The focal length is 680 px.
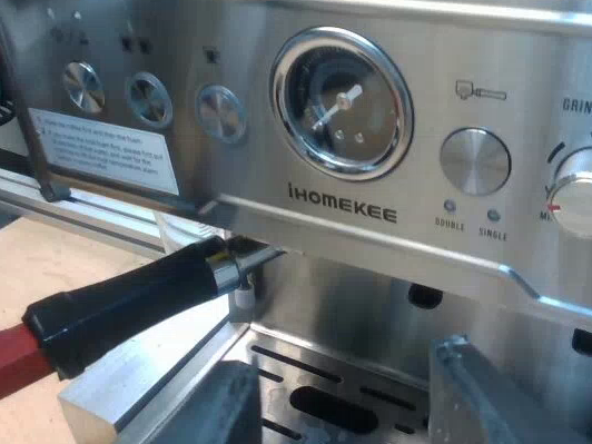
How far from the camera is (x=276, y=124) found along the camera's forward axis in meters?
0.216

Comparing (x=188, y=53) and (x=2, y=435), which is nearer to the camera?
(x=188, y=53)

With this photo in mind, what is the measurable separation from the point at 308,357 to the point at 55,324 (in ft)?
0.670

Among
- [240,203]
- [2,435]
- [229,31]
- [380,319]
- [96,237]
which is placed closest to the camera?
[229,31]

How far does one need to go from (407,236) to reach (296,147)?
45mm

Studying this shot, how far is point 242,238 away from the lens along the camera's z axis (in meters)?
0.302

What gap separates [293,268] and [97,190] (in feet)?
0.514

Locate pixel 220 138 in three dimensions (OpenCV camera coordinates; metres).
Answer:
(-0.025, -0.028, 0.232)

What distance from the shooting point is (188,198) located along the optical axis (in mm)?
258

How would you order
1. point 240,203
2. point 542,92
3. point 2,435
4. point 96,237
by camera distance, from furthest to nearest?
point 96,237, point 2,435, point 240,203, point 542,92

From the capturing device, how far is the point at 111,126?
0.849ft

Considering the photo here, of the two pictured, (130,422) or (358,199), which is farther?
(130,422)

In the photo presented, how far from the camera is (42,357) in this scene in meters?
0.259

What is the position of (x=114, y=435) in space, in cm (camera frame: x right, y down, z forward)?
(-11.0, 13.0, 41.8)

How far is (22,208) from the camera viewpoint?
0.723 m

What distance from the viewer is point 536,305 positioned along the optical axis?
196 millimetres

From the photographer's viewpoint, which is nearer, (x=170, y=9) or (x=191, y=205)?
(x=170, y=9)

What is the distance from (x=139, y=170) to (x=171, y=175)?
16 millimetres

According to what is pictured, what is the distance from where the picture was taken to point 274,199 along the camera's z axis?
0.769ft

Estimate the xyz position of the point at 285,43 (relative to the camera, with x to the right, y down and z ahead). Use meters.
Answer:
(-0.003, -0.051, 0.198)

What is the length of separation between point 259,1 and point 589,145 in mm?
98

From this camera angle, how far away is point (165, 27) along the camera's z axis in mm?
219

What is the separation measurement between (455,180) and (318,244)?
0.060 metres
